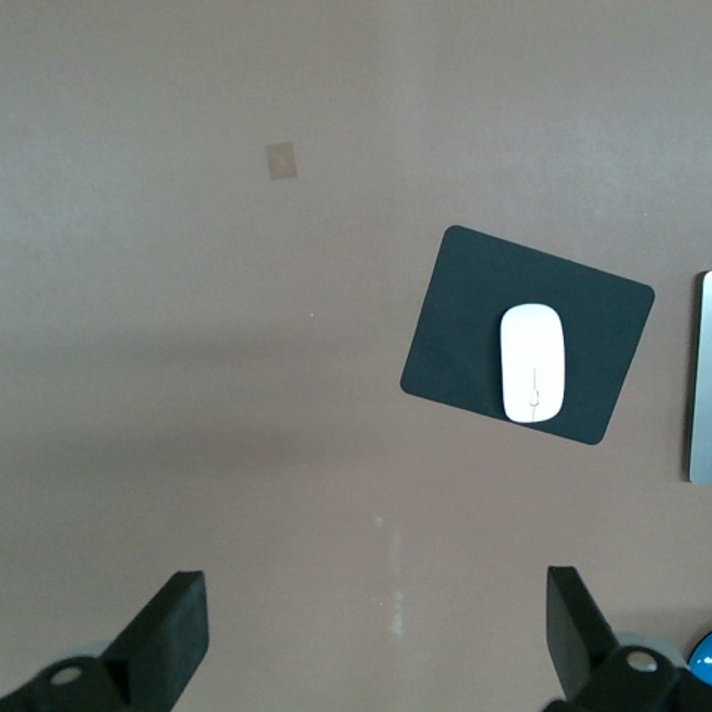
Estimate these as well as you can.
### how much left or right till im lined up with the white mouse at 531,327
116 millimetres right

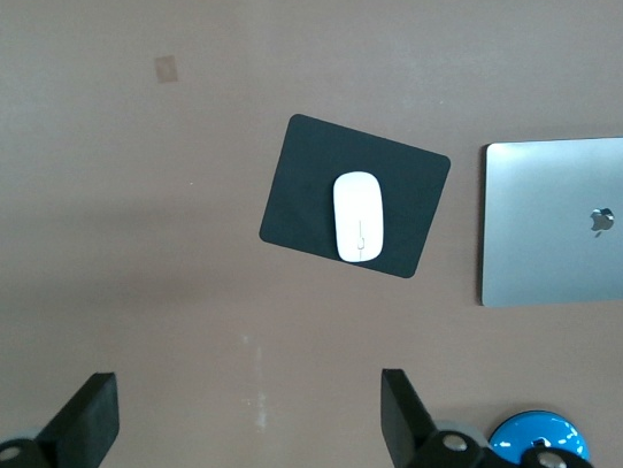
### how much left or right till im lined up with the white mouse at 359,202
106 millimetres right

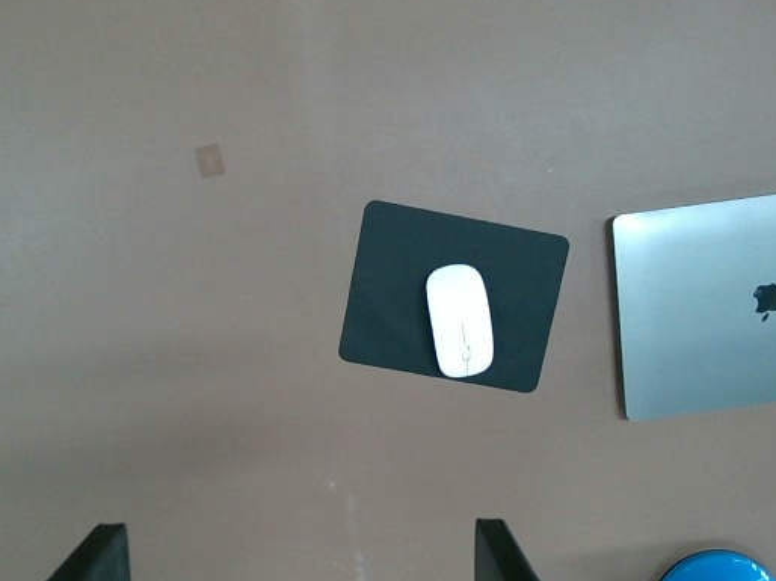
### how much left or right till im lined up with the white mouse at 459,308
125 millimetres right

